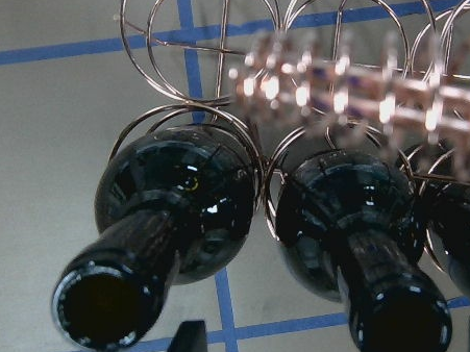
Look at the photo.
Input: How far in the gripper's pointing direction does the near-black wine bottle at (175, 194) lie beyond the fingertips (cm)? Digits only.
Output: 2.7
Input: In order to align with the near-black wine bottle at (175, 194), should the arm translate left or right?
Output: left
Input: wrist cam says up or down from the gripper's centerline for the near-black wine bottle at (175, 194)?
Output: up
